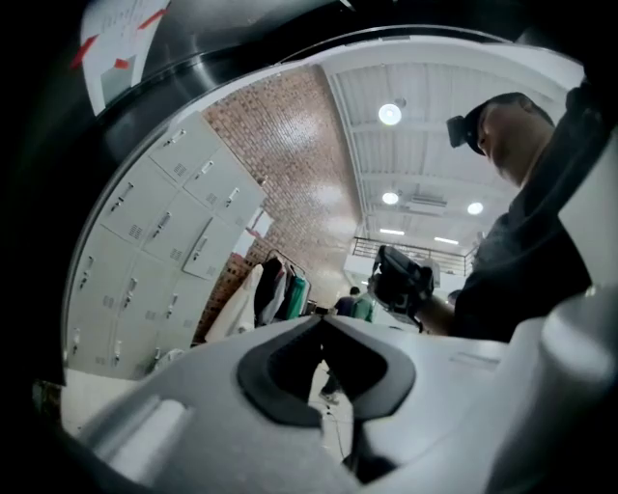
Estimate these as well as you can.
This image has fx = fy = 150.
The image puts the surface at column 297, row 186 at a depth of 2.26m.
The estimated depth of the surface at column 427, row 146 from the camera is 2.98m.
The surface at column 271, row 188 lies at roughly 1.81m from the camera.
